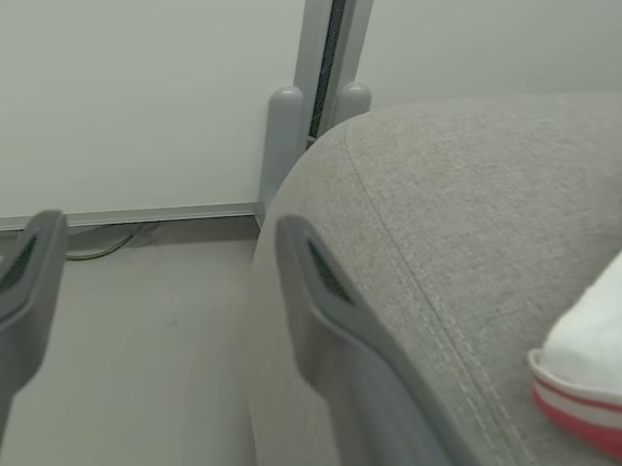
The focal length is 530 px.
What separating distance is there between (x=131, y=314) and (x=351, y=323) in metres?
0.588

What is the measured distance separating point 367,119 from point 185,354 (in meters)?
0.361

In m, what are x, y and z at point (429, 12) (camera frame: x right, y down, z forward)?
(0.125, -0.239, 0.603)

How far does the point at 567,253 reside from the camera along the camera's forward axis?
0.783 feet

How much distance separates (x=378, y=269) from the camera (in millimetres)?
259

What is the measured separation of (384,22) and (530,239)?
41.8cm

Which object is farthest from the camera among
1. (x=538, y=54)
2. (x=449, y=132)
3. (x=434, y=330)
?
(x=538, y=54)

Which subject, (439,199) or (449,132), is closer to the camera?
(439,199)

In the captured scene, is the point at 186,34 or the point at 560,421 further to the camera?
the point at 186,34

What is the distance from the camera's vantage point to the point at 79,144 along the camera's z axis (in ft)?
1.844

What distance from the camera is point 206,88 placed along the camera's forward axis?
1.875 ft

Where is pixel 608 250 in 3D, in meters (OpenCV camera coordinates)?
(0.114, 0.006, 0.239)

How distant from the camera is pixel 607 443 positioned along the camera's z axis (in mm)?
169

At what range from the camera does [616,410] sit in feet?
0.510

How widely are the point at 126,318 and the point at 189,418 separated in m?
0.153

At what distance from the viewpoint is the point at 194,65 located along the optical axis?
550mm

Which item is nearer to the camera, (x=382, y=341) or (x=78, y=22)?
(x=382, y=341)

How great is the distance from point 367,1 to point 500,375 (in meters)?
0.470

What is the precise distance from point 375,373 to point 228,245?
687 mm

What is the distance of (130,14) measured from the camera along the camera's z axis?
493 mm

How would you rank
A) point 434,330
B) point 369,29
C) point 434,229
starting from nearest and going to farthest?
1. point 434,330
2. point 434,229
3. point 369,29

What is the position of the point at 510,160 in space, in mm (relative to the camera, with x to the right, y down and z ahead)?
(97, -37, 295)

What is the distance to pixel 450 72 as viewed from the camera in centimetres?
66.2
